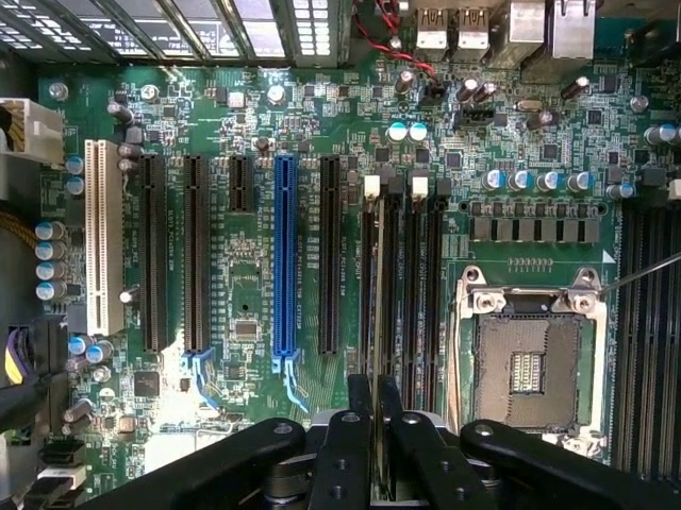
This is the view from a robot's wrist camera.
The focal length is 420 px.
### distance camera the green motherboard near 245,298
19.9cm

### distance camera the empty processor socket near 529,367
20.1cm

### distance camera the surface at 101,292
18.2cm

